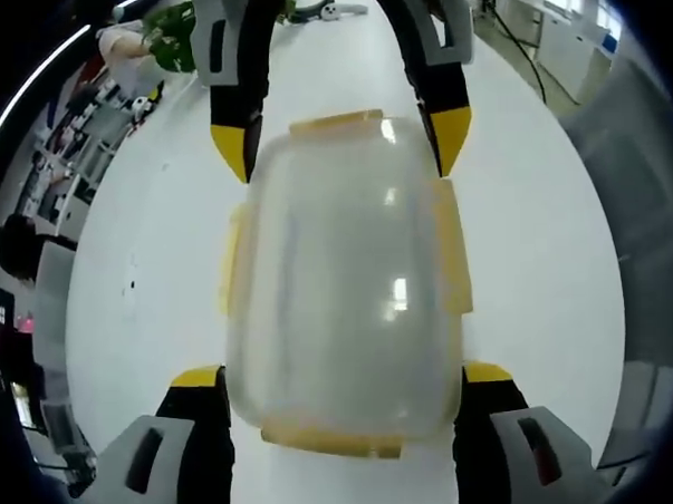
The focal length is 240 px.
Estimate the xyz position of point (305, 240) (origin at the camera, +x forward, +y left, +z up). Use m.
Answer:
(0.150, 0.020, 0.007)

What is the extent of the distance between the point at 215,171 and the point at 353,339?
0.850 feet

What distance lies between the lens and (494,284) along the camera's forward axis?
0.472ft

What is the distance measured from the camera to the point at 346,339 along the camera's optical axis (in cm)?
12.4

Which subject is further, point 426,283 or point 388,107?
point 388,107

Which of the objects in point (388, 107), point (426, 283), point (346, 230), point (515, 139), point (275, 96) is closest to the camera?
point (426, 283)

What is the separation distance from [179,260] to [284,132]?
0.628 ft

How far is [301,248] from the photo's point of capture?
14.9cm

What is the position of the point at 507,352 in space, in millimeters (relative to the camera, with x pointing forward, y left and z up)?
(125, -122, -71)

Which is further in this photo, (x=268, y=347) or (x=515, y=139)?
(x=515, y=139)

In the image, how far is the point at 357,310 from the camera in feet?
0.423

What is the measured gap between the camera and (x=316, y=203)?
0.155 metres

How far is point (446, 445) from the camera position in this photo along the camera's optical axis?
112 mm

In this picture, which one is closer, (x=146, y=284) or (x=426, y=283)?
(x=426, y=283)

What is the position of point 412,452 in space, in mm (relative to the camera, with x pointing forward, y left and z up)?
(117, -53, -142)

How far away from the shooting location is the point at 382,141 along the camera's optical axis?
153mm

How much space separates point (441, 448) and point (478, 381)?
0.335ft

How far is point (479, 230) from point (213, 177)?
0.951ft

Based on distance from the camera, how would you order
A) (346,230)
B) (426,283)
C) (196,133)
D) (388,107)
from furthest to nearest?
(196,133) > (388,107) > (346,230) > (426,283)

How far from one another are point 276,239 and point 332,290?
5.2 cm

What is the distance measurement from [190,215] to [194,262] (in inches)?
2.63

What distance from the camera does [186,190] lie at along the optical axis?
0.266 m

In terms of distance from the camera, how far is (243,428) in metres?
0.149
